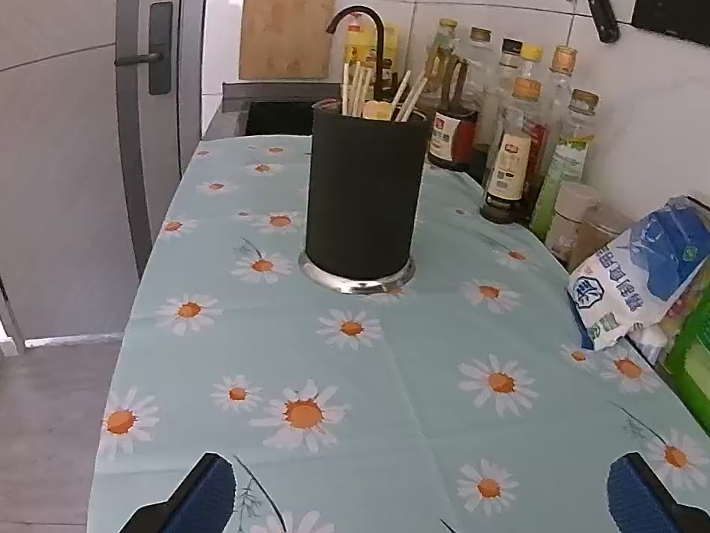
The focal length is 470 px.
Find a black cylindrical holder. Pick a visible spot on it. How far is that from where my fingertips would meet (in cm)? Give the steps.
Where the fingertips would meet: pixel (424, 451), depth: about 13.1 cm
Black cylindrical holder: pixel (363, 194), depth: about 38.7 cm
Forward = object depth - fingertip depth = 38.7 - 13.1 = 25.6 cm
Right of the fingertips: about -5.3 cm
Down from the fingertips: about -15.1 cm
Straight-line distance = sqrt(forward^2 + right^2 + down^2) = sqrt(25.6^2 + (-5.3)^2 + (-15.1)^2) = 30.2 cm
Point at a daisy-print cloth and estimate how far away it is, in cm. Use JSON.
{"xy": [347, 466], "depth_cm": 28.3}
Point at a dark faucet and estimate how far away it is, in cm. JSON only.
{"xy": [380, 48], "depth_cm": 104.8}
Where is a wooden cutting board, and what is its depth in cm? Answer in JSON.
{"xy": [285, 20], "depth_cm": 102.7}
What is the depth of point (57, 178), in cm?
107.5
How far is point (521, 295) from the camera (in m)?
0.478
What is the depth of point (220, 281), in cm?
42.0
